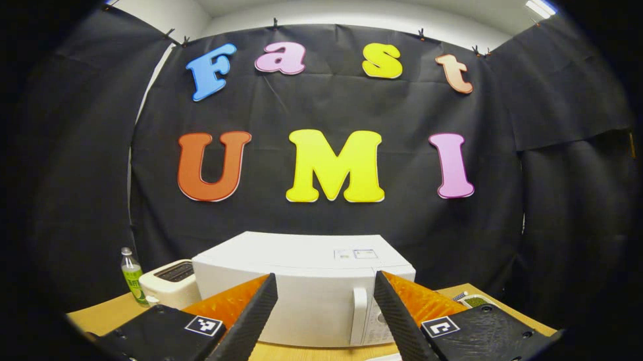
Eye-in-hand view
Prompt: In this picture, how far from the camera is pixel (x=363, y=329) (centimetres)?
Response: about 27.4 cm

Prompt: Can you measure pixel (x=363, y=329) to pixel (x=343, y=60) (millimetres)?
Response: about 991 mm

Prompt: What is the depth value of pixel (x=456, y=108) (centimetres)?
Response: about 68.2 cm

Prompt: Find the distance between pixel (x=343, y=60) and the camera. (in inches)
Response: about 29.5 in

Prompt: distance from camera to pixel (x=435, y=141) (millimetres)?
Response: about 672 mm

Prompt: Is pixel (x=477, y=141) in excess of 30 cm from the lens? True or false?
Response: true

